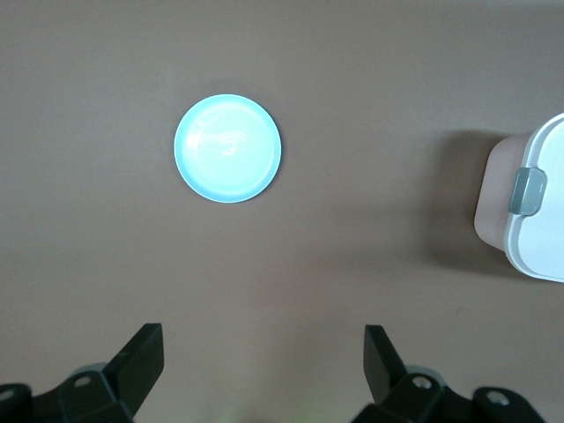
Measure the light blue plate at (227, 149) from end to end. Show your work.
Physical size ≈ 18.4 cm
Endpoints: (227, 94), (227, 202)
Size in pixels = 202 - 94 = 108 px
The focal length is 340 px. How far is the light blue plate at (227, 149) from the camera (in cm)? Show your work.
Distance from the camera = focal length × physical size / size in pixels = 340 × 18.4 / 108 = 57.9 cm
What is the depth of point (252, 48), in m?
0.584
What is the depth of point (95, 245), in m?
0.631
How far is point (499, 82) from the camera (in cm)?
59.4
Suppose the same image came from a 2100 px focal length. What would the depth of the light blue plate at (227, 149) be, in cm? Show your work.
Distance from the camera = focal length × physical size / size in pixels = 2100 × 18.4 / 108 = 357.8 cm
